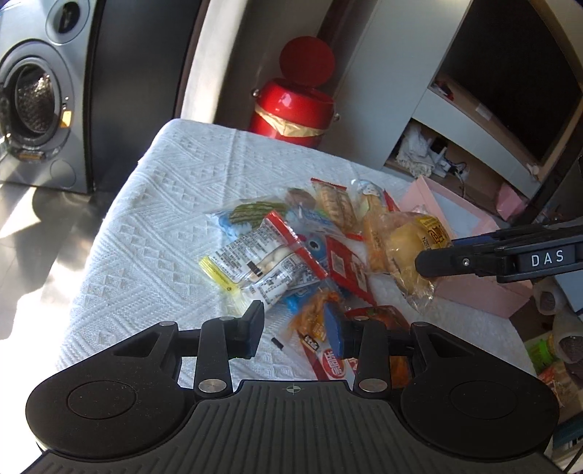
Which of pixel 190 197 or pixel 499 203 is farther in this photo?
pixel 499 203

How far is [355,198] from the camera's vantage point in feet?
1.206

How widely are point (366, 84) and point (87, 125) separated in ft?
4.031

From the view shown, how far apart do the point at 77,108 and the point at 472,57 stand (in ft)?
6.429

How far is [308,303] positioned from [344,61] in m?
1.290

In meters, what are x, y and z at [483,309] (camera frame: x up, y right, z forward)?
(-0.101, 0.282, 0.324)

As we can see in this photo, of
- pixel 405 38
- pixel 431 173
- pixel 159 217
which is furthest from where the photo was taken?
pixel 431 173

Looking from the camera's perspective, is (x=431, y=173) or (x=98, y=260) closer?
(x=98, y=260)

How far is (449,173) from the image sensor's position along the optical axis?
74.45 inches

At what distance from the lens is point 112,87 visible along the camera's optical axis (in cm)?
62.7

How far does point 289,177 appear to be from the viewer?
38.9cm

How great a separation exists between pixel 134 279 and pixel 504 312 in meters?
0.486

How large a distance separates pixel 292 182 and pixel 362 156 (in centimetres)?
121.6

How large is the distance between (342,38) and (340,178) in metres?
1.149

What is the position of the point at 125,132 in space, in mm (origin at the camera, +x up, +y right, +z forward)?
(369, -568, 751)

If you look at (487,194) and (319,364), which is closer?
(319,364)

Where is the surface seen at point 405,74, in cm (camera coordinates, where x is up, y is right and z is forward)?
(83.8, 57.1, 110.9)

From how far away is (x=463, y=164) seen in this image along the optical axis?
1.902 m

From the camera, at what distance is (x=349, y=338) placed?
9.8 cm

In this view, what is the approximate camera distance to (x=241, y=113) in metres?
1.031

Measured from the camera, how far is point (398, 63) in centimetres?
106.9

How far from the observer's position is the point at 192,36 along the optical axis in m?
0.514

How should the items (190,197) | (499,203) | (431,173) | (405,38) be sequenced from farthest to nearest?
(499,203) → (431,173) → (405,38) → (190,197)
